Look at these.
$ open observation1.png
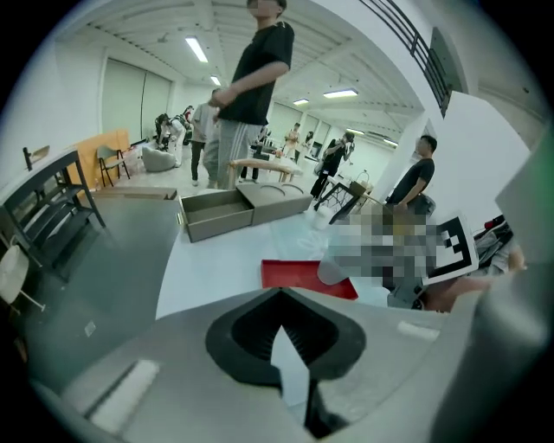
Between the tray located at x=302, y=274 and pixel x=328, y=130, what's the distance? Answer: 6.152 m
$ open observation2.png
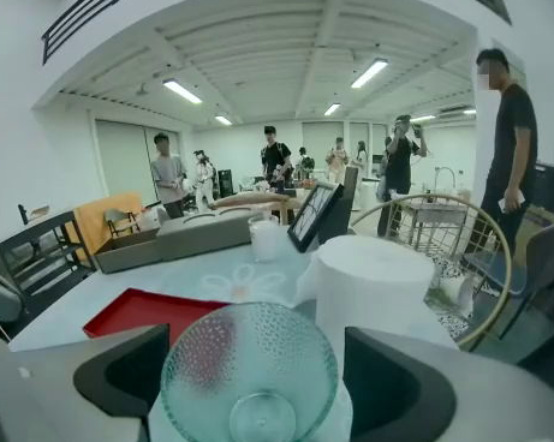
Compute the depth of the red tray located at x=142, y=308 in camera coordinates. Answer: 0.203 m
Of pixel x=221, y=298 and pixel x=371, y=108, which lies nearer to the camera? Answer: pixel x=221, y=298
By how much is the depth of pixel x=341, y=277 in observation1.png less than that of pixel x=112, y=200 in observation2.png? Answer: 2.405 m
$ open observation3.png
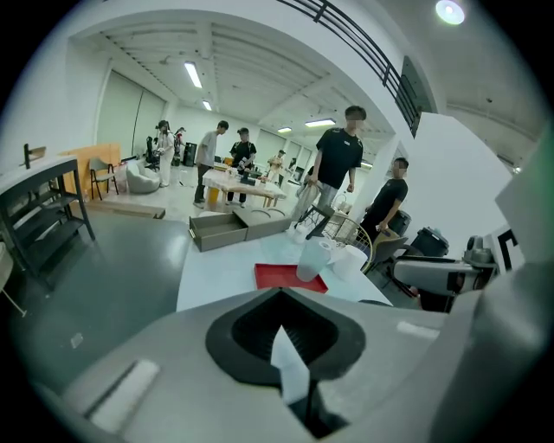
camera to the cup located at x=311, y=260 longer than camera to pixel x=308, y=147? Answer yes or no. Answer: no
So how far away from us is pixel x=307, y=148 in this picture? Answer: 5.067 m
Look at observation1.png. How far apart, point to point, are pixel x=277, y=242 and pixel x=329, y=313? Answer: 0.264 m
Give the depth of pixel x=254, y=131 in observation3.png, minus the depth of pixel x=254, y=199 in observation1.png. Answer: 4.302 m
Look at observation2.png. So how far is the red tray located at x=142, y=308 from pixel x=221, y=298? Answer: 0.121 m
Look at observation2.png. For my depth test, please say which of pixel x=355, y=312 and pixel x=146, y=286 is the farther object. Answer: pixel x=146, y=286
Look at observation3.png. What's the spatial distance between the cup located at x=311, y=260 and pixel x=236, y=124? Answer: 5.945 m
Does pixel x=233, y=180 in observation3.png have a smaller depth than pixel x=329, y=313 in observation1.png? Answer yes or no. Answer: no
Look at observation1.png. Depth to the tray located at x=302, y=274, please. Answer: 0.262 m
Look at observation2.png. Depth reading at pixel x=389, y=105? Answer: 3.707 m
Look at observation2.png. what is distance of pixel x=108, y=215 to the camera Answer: 2.477 m
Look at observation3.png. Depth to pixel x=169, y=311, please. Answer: 0.600 m
